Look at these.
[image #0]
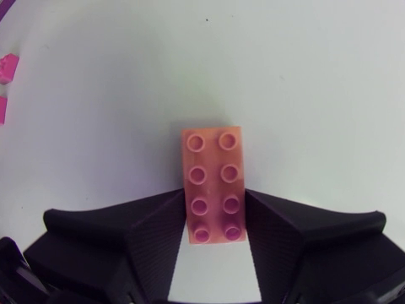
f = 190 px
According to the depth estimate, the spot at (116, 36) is 12.4 centimetres from the camera.
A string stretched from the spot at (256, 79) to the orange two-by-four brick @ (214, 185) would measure 7.5 centimetres.
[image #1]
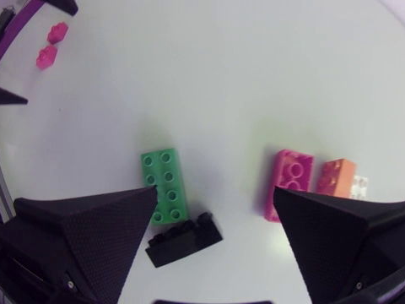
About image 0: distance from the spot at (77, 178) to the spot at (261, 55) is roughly 16.2 centimetres
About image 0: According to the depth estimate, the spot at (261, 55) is 11.8 centimetres from the camera.
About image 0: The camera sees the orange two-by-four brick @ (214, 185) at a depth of 9.4 centimetres.
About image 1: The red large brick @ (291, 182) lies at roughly 15.2 centimetres from the camera.
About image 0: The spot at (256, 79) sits 11.7 centimetres from the camera.
